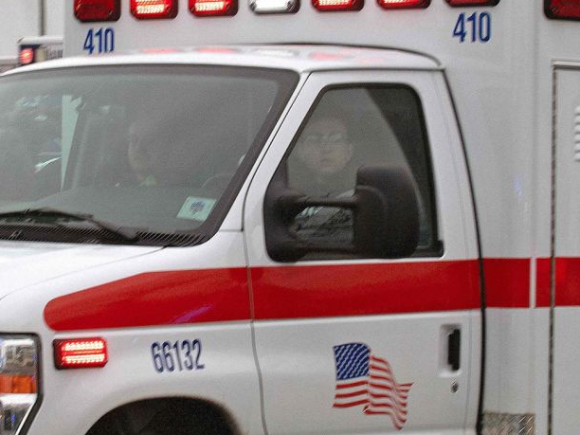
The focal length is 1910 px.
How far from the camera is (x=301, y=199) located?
6.64 m

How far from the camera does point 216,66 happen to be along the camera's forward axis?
23.2 ft

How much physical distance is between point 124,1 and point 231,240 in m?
2.26

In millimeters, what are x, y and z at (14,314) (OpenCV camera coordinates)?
(-848, 298, 5861)

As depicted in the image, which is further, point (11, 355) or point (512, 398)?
point (512, 398)

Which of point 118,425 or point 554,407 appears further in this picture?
point 554,407

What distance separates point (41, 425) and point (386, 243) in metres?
1.43

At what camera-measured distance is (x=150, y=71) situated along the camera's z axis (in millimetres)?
7230

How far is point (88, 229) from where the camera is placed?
6.52 m

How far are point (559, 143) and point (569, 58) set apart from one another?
34 cm

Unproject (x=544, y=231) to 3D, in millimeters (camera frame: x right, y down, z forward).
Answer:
(976, 54, 7334)

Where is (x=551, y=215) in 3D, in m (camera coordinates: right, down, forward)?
(1.00, -0.01, 7.35)

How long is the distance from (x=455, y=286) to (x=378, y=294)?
41cm

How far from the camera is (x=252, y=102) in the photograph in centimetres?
689

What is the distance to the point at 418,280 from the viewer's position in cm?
707

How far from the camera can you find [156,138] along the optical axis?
6920 mm

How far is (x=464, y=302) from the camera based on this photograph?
23.7 feet

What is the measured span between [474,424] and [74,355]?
198 cm

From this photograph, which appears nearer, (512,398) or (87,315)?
(87,315)

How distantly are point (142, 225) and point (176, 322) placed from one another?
480 mm

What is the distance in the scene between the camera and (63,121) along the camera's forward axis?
7.13 meters
